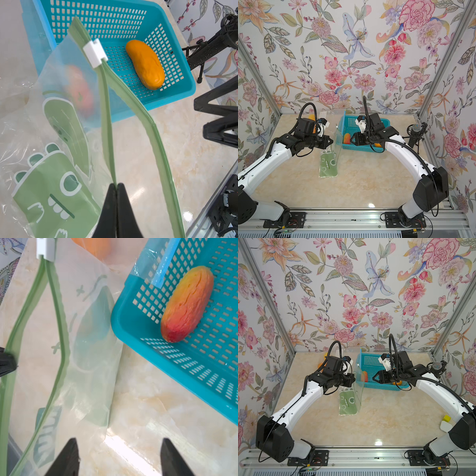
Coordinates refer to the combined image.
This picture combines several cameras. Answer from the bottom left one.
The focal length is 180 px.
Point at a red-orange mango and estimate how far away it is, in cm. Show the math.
Position in the image: (187, 303)
Endpoints: (170, 297), (204, 311)
Span in the image = √((204 - 170)² + (311 - 297)²) = 37 px
Physical span ≈ 5.1 cm
Depth = focal length × physical span / span in the image = 180 × 5.1 / 37 = 24.8 cm
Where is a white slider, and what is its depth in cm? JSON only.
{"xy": [45, 247], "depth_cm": 13.3}
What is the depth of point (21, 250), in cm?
61.8
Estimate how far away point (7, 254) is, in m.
0.590
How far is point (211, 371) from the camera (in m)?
0.248
